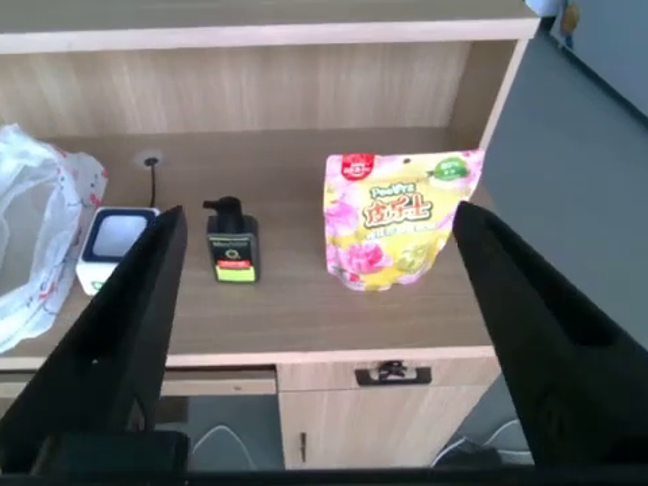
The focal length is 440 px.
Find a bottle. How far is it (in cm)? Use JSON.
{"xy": [232, 227], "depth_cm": 53.6}
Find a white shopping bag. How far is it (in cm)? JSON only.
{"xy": [4, 257], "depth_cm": 63.9}
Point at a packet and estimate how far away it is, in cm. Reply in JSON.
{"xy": [394, 195], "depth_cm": 50.0}
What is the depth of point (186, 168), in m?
0.774
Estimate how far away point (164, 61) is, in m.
0.743
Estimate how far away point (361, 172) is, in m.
0.476
